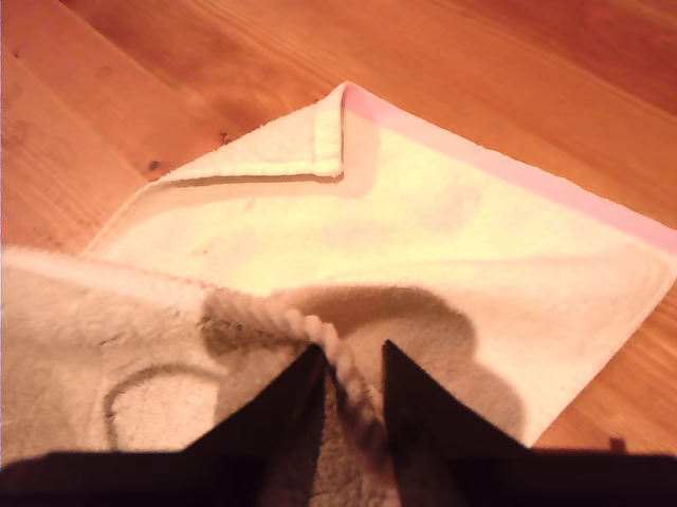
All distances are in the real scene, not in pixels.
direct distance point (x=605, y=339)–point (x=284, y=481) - 145 mm
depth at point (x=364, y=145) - 237 mm
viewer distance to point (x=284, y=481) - 85 mm
